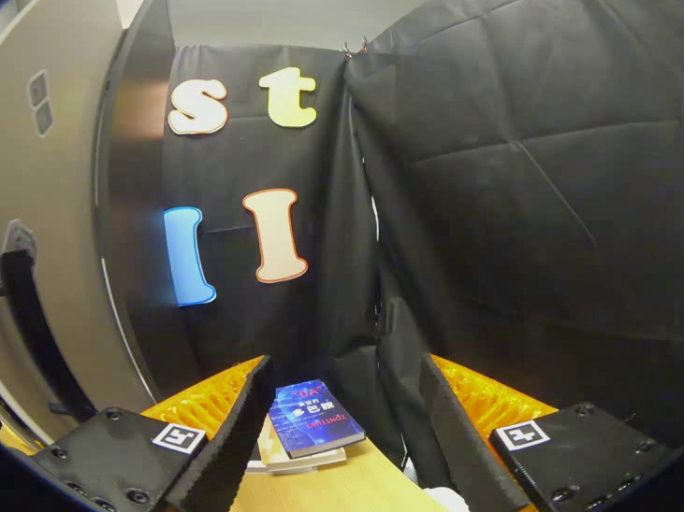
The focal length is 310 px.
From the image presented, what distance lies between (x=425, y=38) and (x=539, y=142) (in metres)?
0.478

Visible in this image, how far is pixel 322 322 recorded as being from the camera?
3.434ft

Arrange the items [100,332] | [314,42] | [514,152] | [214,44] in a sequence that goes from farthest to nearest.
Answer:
1. [314,42]
2. [214,44]
3. [514,152]
4. [100,332]

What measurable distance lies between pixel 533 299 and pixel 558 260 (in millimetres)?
110

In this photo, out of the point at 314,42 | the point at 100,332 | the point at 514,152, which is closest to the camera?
the point at 100,332

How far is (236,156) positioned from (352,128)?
43.2cm

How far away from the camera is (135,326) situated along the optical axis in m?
0.299

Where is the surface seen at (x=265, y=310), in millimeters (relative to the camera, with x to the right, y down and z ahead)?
(-244, 201, 923)

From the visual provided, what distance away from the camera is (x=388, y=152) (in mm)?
854

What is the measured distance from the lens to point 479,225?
1.927 feet

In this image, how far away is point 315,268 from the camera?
1006 millimetres

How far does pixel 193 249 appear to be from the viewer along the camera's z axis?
2.491ft

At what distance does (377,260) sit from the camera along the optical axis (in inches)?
41.29

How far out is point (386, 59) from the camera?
0.738 m

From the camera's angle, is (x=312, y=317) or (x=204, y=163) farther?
(x=312, y=317)

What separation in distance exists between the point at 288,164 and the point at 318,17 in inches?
32.82

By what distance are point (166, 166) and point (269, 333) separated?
0.666 meters

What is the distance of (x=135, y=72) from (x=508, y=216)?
27.23 inches

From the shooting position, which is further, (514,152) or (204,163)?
(204,163)

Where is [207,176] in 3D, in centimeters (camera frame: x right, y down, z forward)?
(-39.9, -26.1, 79.0)

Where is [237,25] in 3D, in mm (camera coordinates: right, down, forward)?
(-422, -1010, 782)

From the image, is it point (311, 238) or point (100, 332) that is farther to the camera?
point (311, 238)

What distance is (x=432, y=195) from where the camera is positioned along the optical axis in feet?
2.334
